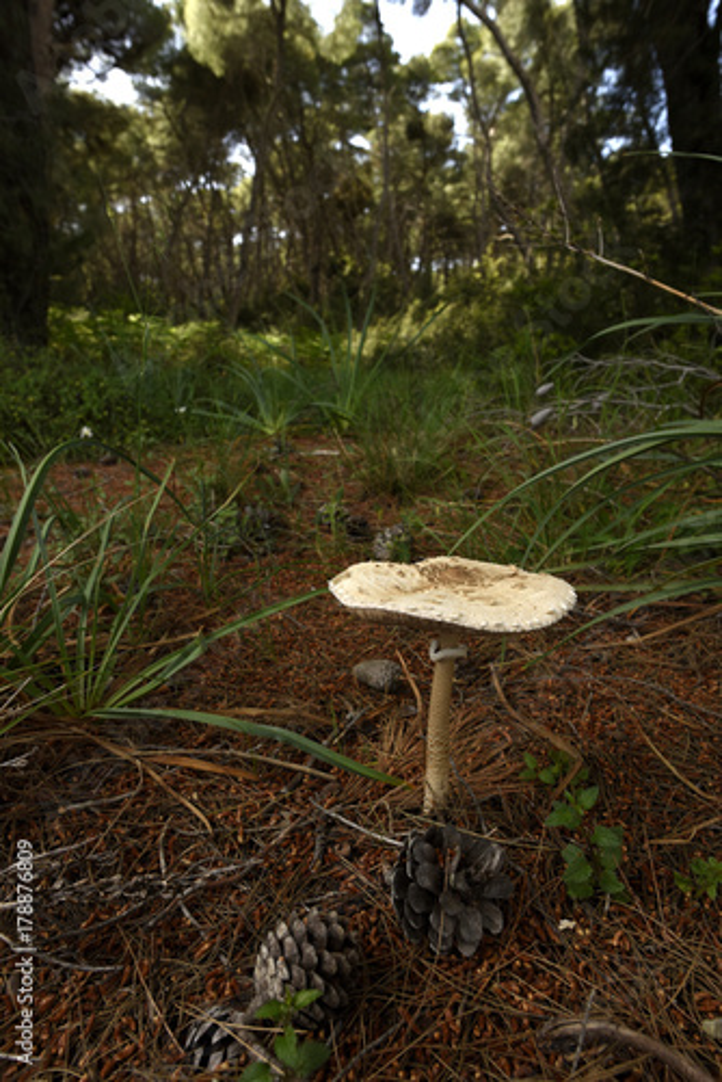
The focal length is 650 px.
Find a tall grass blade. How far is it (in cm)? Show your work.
Pixel: (258, 734)
Endpoints: (98, 710), (405, 782)
Apparent size = sqrt((405 - 98)**2 + (782 - 710)**2) = 315 px
Physical size ~ 18.1 cm
Depth = focal length * physical size / apparent size = 650 * 18.1 / 315 = 37.3 cm
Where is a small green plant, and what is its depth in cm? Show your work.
Pixel: (571, 819)
Endpoints: (550, 756), (610, 896)
Apparent size = sqrt((610 - 550)**2 + (896 - 756)**2) = 152 px
Physical size ~ 8.2 cm
Depth = focal length * physical size / apparent size = 650 * 8.2 / 152 = 35.1 cm
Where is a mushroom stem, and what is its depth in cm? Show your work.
Pixel: (439, 721)
Endpoints: (433, 810), (446, 635)
Apparent size = sqrt((446 - 433)**2 + (810 - 635)**2) = 175 px
Physical size ~ 10.3 cm
Depth = focal length * physical size / apparent size = 650 * 10.3 / 175 = 38.3 cm
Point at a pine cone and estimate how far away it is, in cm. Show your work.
Pixel: (450, 888)
Endpoints: (442, 827), (465, 957)
Apparent size = sqrt((465 - 442)**2 + (957 - 827)**2) = 132 px
Physical size ~ 6.9 cm
Depth = focal length * physical size / apparent size = 650 * 6.9 / 132 = 34.0 cm
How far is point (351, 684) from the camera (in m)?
0.51
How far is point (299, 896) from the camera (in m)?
0.36
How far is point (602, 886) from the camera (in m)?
0.34
